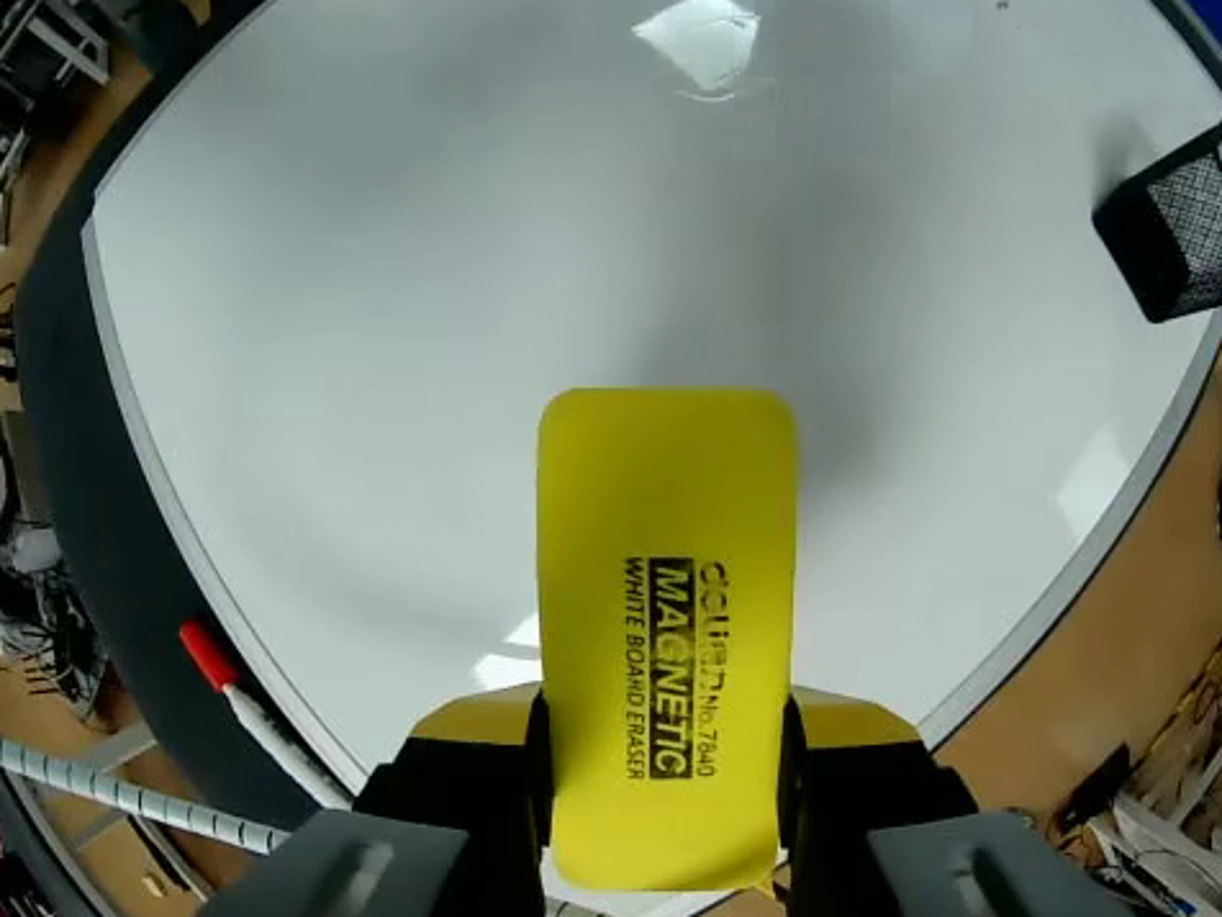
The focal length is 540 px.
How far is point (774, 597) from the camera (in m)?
0.090
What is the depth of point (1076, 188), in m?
0.201
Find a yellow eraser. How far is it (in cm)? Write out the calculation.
Location: (666, 486)
Opposite edges: (542, 638), (789, 638)
Size in pixels = 789 − 542 = 247 px
Physical size ≈ 4.3 cm
Depth = focal length × physical size / size in pixels = 540 × 4.3 / 247 = 9.4 cm
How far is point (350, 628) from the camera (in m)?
0.190
